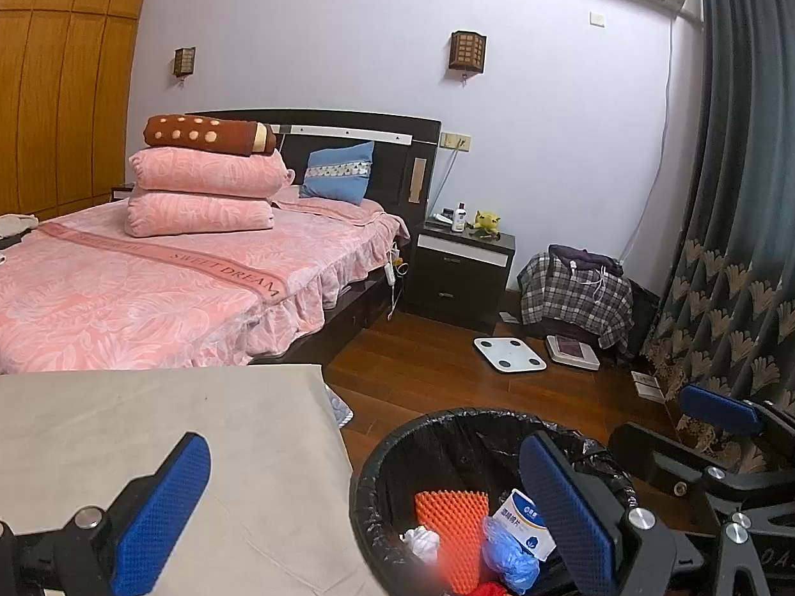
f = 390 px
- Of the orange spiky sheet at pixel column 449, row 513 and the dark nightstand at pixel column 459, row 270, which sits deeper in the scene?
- the dark nightstand
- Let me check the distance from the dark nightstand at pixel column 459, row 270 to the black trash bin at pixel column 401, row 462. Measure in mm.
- ~1556 mm
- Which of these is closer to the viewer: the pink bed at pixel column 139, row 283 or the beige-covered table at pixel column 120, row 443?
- the beige-covered table
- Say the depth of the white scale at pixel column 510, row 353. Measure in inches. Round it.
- ~70 in
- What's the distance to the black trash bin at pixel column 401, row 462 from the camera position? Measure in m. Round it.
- ~0.46 m
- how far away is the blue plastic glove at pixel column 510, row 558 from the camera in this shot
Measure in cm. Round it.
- ~39 cm
